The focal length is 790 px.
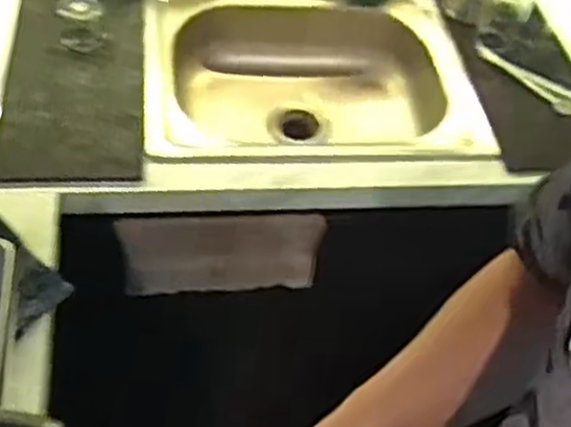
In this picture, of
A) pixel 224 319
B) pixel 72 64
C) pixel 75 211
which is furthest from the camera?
pixel 224 319

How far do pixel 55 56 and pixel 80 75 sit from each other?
0.044 m

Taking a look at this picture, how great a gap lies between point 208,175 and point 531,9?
1.983ft

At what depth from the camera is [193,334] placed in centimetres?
129.2

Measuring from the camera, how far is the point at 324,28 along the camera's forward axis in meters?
1.331

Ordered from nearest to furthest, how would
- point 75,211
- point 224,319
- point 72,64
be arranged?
1. point 75,211
2. point 72,64
3. point 224,319

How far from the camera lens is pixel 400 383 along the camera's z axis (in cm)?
50.9

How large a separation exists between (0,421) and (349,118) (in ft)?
3.345

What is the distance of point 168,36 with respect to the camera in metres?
1.249

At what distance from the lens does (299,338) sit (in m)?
1.363

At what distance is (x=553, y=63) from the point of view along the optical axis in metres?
1.252

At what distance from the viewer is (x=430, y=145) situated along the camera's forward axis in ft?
3.622

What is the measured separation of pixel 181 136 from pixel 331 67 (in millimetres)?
356

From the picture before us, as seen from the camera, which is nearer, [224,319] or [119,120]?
[119,120]

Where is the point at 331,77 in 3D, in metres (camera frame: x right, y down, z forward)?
(0.079, -0.234, 1.347)

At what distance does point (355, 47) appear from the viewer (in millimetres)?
1352

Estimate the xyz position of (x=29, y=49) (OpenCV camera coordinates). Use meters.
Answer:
(-0.367, -0.235, 1.118)

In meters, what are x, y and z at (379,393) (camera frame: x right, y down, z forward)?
(0.061, 0.116, 0.513)

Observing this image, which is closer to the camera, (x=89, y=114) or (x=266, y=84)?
(x=89, y=114)

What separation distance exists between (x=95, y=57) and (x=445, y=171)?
0.535 meters

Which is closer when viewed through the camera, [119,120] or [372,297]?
[119,120]

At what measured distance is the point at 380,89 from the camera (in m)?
1.352

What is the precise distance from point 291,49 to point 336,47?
0.308ft
